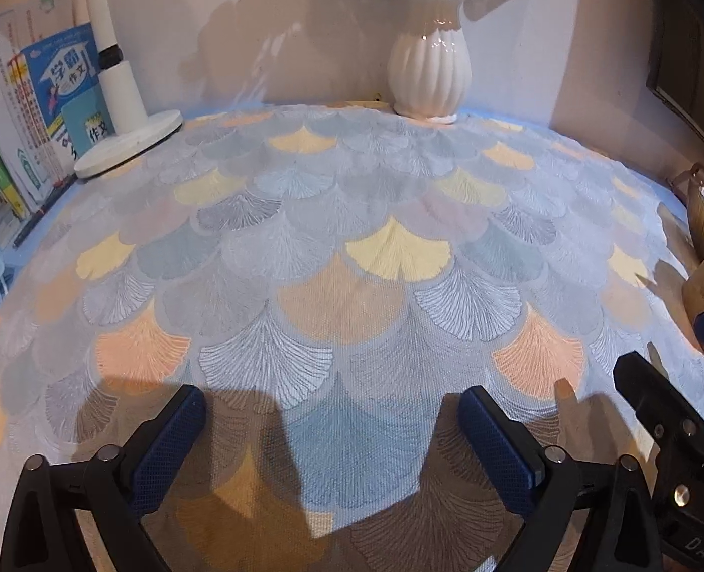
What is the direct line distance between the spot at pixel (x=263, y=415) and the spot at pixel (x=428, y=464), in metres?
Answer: 0.063
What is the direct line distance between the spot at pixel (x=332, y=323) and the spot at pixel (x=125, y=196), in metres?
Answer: 0.210
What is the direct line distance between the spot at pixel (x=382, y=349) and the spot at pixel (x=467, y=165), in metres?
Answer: 0.180
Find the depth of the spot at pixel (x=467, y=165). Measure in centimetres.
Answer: 22.6
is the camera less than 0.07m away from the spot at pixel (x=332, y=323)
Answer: no
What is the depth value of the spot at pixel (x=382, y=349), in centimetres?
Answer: 12.5
